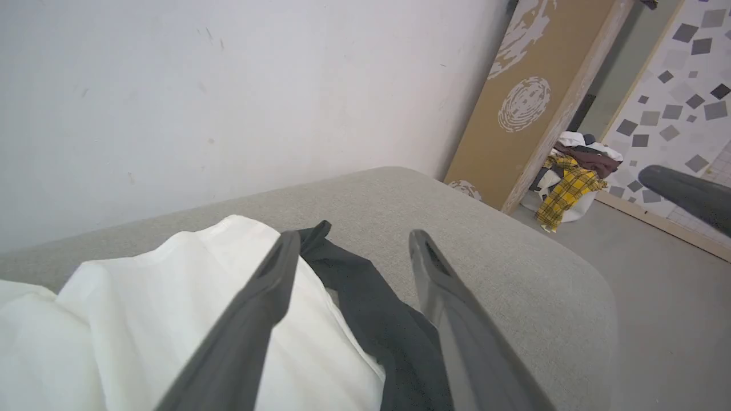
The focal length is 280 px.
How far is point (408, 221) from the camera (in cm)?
43.3
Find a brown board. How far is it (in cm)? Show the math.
Location: (531, 97)
Opposite edges: (491, 66), (574, 111)
Size in the image = √((574 − 491)² + (111 − 66)²) = 94 px
Actual size ≈ 31.0 cm
Depth = focal length × actual size ÷ size in the image = 280 × 31.0 ÷ 94 = 92.3 cm
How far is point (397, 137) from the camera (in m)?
0.87
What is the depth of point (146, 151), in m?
0.42
